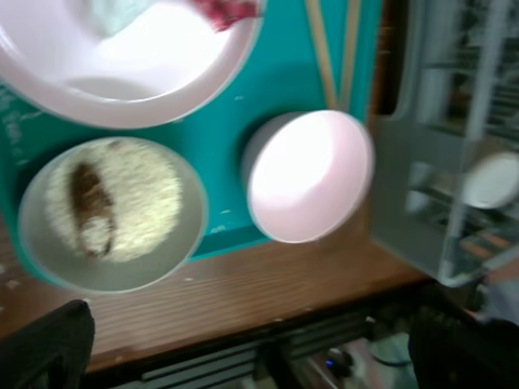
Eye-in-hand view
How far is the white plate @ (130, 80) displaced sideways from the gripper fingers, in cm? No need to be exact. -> 9 centimeters to the left
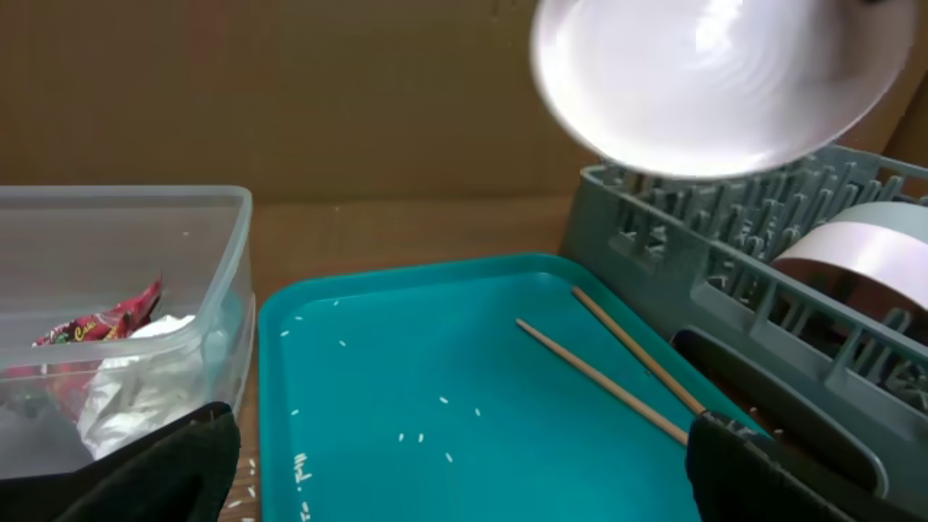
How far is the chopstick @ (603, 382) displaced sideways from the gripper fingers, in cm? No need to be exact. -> 10 centimeters to the right
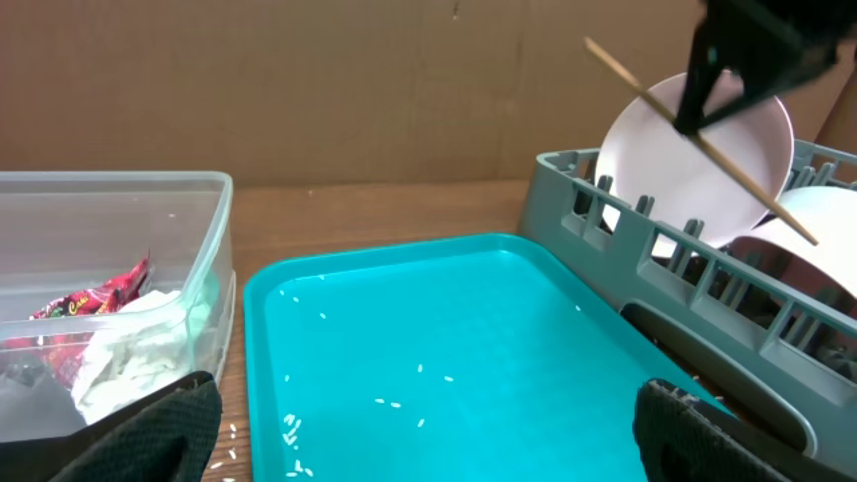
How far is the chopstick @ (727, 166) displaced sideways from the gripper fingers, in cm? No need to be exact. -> 23 centimeters to the right
